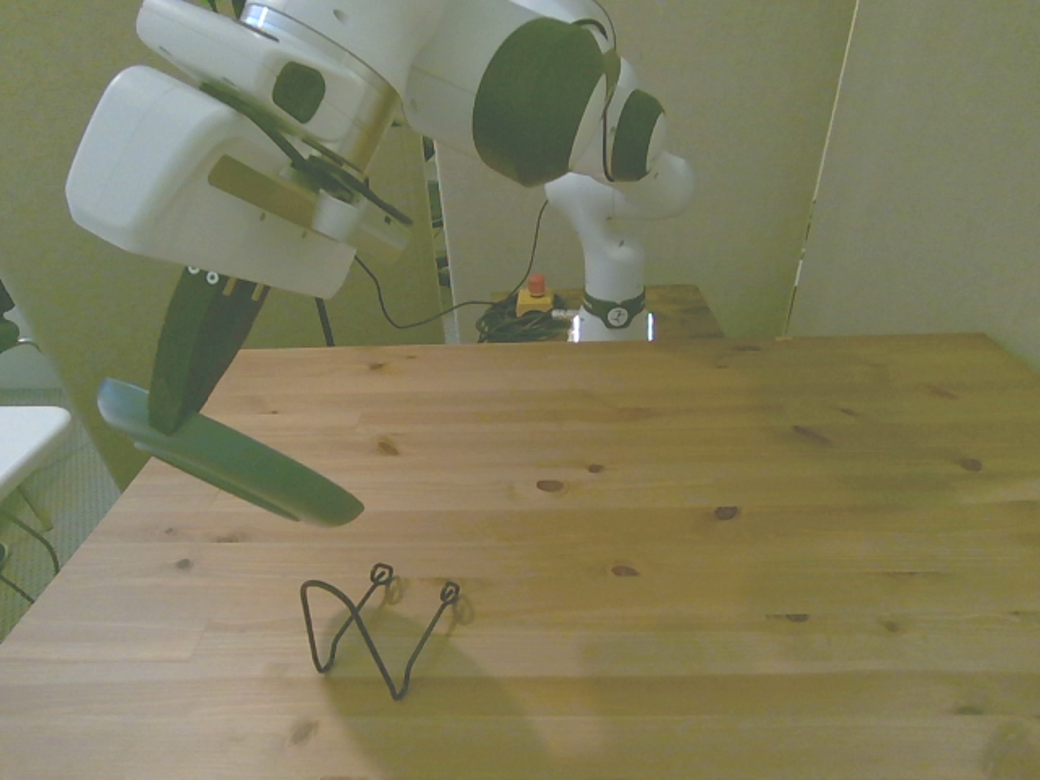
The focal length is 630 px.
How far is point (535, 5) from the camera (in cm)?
54.6
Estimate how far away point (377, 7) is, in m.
0.307
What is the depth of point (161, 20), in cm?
25.9
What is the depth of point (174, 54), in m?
0.261
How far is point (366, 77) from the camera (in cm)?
31.3
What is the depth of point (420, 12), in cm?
32.2
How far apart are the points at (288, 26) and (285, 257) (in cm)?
11.7
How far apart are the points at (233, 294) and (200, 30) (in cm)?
13.2
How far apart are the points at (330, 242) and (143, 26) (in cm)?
15.4
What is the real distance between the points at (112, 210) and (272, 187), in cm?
8.7
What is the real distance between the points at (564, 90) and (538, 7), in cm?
24.2
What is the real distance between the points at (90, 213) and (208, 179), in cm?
4.8
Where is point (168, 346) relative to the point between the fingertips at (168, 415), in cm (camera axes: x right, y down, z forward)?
1.1, -3.8, -2.0
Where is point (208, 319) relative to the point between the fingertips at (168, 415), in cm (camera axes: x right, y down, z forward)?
3.6, -5.2, -2.6
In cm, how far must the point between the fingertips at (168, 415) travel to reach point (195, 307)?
7.1
